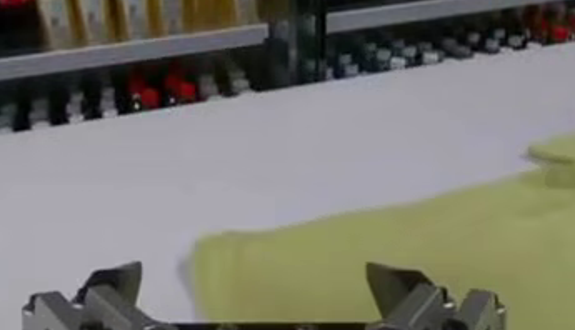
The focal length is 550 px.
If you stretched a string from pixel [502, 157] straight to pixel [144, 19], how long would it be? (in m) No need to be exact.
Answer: 0.75
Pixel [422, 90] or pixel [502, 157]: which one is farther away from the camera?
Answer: pixel [422, 90]
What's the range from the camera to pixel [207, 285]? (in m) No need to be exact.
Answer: 0.34
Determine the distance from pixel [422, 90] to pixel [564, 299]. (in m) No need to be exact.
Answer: 0.31
